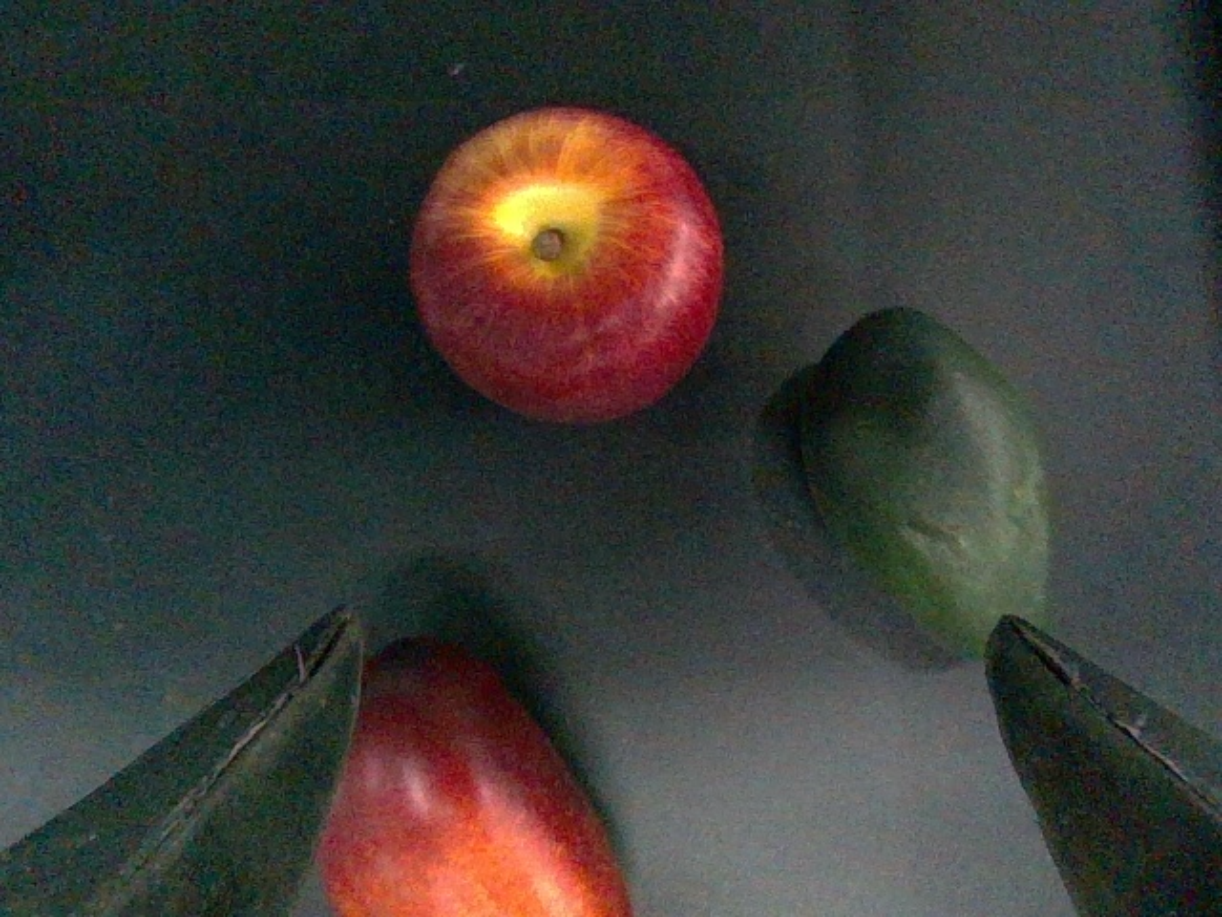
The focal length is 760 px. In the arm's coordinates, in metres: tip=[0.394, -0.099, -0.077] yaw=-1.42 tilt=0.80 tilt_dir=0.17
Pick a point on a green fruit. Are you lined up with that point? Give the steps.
Green fruit: pixel (927, 478)
Where the gripper would land if lowered straight down: (641, 663)
Offset right in the picture: about 0.068 m
Offset up in the picture: about 0.043 m
Picture right, in the arm's axes = (cos(yaw), sin(yaw)) = (cos(-1.42), sin(-1.42)) = (0.150, -0.989)
Picture up, in the arm's axes = (-sin(yaw), cos(yaw)) = (0.989, 0.150)
Move = offset right * picture right + offset up * picture up = 0.068 * (0.150, -0.989) + 0.043 * (0.989, 0.150) = (0.053, -0.061) m
New position = tip + move = (0.394, -0.099) + (0.053, -0.061) = (0.447, -0.160) m
Length of the move = sqrt(0.053^2 + (-0.061)^2) = 0.081 m
Lined up (within 0.02 m)? 0.081 >= 0.02, so no
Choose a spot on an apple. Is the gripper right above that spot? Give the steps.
Apple: pixel (566, 260)
Where the gripper would land if lowered straight down: (641, 663)
Offset right in the picture: about -0.020 m
Offset up in the picture: about 0.086 m
Picture right, in the arm's axes = (cos(yaw), sin(yaw)) = (cos(-1.42), sin(-1.42)) = (0.150, -0.989)
Picture up, in the arm's axes = (-sin(yaw), cos(yaw)) = (0.989, 0.150)
Move = offset right * picture right + offset up * picture up = -0.020 * (0.150, -0.989) + 0.086 * (0.989, 0.150) = (0.082, 0.033) m
New position = tip + move = (0.394, -0.099) + (0.082, 0.033) = (0.476, -0.066) m
Length of the move = sqrt(0.082^2 + 0.033^2) = 0.088 m
Lined up (within 0.02 m)? 0.088 >= 0.02, so no
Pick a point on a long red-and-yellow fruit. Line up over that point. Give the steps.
Long red-and-yellow fruit: pixel (470, 795)
Where the gripper would land if lowered straight down: (641, 663)
Offset right in the picture: about -0.040 m
Offset up in the picture: about -0.032 m
Picture right, in the arm's axes = (cos(yaw), sin(yaw)) = (cos(-1.42), sin(-1.42)) = (0.150, -0.989)
Picture up, in the arm's axes = (-sin(yaw), cos(yaw)) = (0.989, 0.150)
Move = offset right * picture right + offset up * picture up = -0.040 * (0.150, -0.989) + (-0.032) * (0.989, 0.150) = (-0.038, 0.035) m
New position = tip + move = (0.394, -0.099) + (-0.038, 0.035) = (0.356, -0.064) m
Length of the move = sqrt((-0.038)^2 + 0.035^2) = 0.052 m
Lined up already (within 0.02 m)? 0.052 >= 0.02, so no
